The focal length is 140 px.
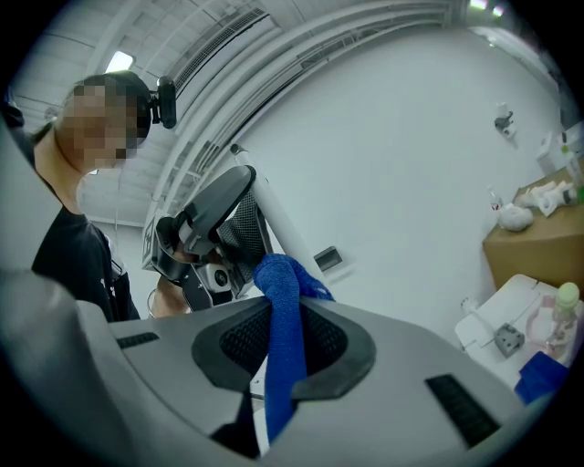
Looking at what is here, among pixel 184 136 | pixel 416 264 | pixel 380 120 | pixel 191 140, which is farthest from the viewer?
pixel 191 140

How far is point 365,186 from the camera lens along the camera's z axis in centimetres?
71.3

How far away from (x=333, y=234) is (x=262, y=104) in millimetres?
1531

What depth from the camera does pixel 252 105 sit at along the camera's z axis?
1.12 meters

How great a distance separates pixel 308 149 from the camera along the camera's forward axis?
0.92 metres

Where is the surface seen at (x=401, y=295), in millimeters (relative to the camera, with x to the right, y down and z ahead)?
(584, 337, 558)

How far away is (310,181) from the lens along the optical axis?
88.7 cm

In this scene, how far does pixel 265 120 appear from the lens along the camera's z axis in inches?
47.26

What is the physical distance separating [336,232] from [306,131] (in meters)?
0.82

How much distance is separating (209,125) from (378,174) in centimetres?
151.1

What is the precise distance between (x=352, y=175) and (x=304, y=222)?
16.37 inches

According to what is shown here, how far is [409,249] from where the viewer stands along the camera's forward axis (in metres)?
0.57

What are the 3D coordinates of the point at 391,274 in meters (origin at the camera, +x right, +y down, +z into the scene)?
(0.527, 0.228, 0.602)

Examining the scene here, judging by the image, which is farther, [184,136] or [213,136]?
[213,136]

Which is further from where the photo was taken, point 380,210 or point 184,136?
point 184,136

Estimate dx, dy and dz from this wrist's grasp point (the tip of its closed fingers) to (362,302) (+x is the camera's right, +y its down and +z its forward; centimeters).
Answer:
(41.0, 34.4, 54.7)

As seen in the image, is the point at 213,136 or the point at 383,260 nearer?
the point at 383,260

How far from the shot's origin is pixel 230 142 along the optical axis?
1.28 metres

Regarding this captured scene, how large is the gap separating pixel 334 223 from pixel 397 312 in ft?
1.99

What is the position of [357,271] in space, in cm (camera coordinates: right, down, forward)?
(37.1, 22.5, 69.0)

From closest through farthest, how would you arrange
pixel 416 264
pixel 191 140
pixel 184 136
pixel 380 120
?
pixel 416 264
pixel 380 120
pixel 184 136
pixel 191 140

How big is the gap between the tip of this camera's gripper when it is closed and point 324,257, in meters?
0.65

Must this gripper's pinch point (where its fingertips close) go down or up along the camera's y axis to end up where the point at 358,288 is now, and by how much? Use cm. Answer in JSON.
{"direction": "down", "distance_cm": 26.8}

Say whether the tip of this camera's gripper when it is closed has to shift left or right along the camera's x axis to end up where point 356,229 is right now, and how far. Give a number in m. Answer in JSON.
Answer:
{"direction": "right", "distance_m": 0.379}

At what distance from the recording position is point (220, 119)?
3.401 ft

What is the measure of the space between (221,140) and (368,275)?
1.86m

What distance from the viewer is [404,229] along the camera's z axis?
23.25 inches
